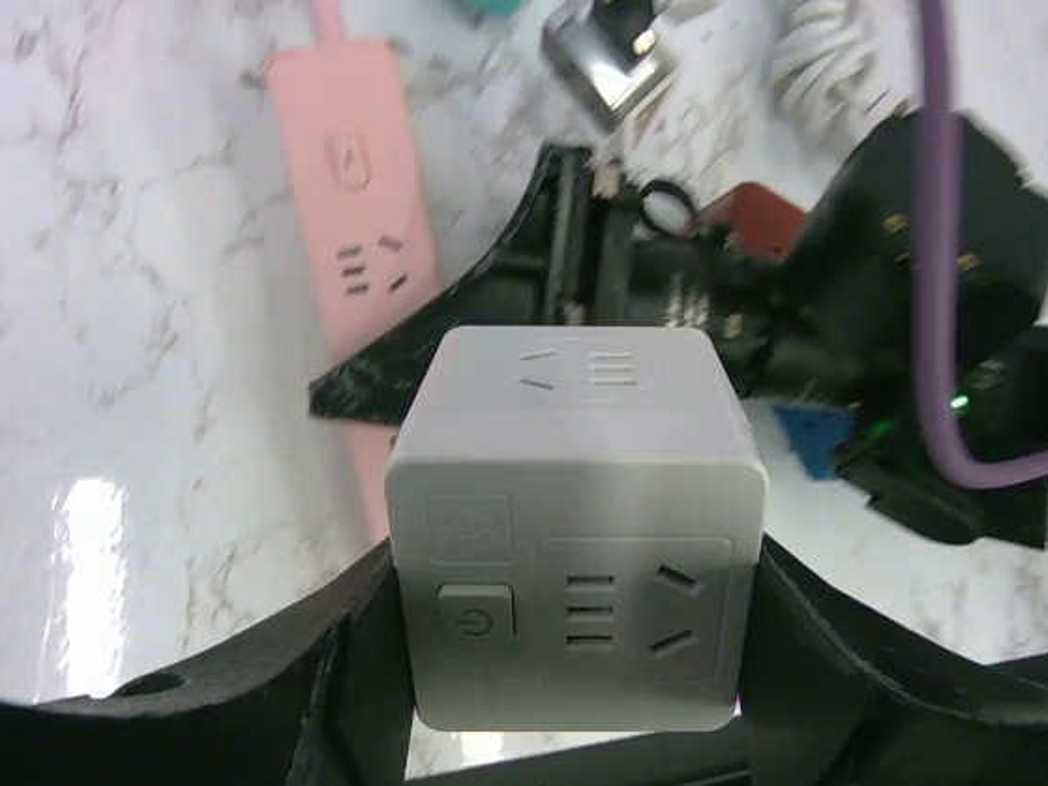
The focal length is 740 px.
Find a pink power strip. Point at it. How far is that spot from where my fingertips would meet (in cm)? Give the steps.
Where the fingertips would meet: pixel (581, 545), depth ≈ 14.9 cm
Pink power strip: pixel (336, 92), depth ≈ 25.0 cm
Forward = object depth − fingertip depth = 25.0 − 14.9 = 10.1 cm
Right of the fingertips ≈ -8.5 cm
Down from the fingertips ≈ -14.2 cm
Distance = √(forward² + right² + down²) = √(10.1² + (-8.5)² + (-14.2)²) = 19.4 cm
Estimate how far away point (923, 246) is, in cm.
18.9
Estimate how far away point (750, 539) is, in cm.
11.4
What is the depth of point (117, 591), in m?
0.256
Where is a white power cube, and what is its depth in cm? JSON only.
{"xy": [576, 477], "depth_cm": 10.8}
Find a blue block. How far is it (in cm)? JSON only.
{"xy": [818, 432], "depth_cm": 35.5}
